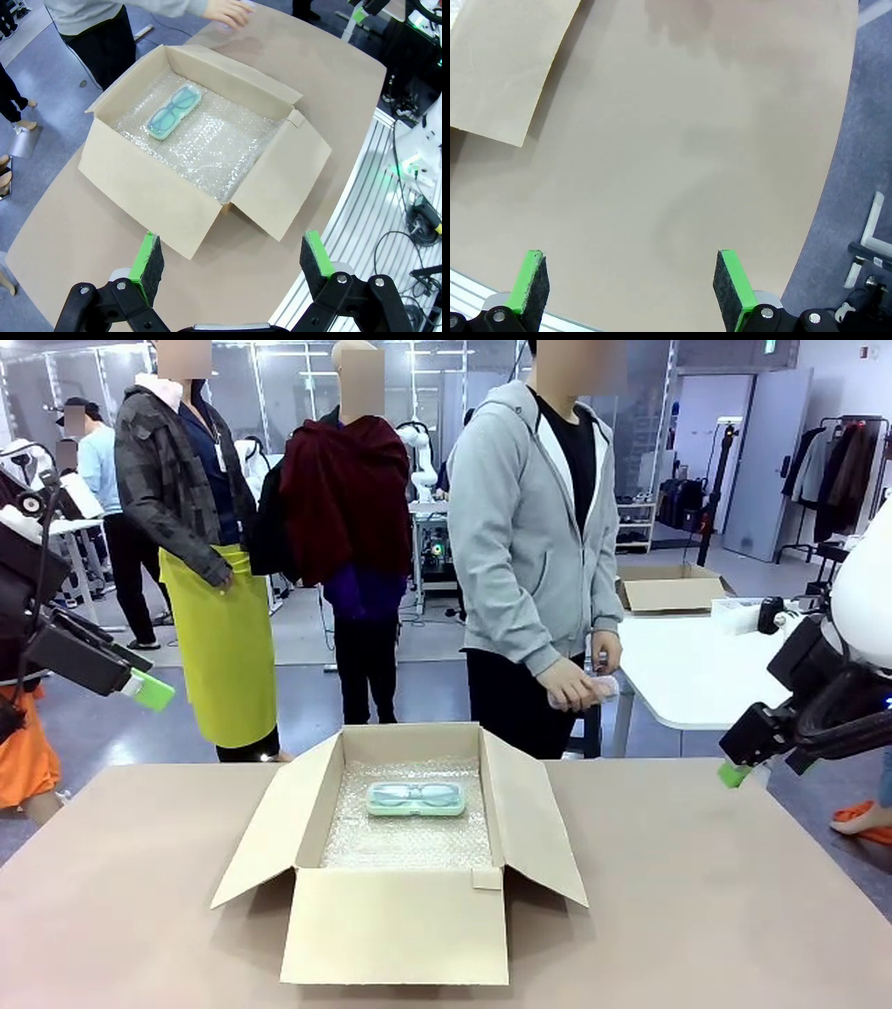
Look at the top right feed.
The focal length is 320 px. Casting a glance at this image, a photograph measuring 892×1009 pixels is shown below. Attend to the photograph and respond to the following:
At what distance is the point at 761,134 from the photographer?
389mm

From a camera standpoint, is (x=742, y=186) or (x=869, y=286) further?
(x=869, y=286)

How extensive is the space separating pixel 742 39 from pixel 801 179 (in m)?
0.199

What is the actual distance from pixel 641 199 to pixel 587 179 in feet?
0.228

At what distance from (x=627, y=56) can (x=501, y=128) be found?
0.570 feet

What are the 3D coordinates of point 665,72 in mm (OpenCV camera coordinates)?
(-6, -116, 377)

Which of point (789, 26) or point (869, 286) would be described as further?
point (869, 286)

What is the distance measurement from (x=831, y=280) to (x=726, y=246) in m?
1.291

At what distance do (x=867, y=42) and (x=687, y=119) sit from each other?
5.083 ft

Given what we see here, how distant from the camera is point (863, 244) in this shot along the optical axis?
1318 mm

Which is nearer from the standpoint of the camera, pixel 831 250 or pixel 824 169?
pixel 824 169

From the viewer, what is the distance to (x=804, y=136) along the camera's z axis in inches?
15.56

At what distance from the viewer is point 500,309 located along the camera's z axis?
0.086 m

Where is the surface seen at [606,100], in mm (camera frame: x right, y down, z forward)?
(-77, -80, 371)

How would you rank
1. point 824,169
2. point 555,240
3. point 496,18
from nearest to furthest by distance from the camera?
point 496,18
point 555,240
point 824,169

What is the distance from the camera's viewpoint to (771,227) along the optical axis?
392 millimetres

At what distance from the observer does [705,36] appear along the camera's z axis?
381mm

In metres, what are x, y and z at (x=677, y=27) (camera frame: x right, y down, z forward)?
(0.010, -0.177, 0.378)

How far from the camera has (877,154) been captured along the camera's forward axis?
53.83 inches

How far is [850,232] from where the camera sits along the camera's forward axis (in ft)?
4.441

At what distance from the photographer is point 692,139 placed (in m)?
0.381

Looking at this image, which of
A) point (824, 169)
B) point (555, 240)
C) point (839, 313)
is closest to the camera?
point (555, 240)

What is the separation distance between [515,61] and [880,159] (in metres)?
1.635
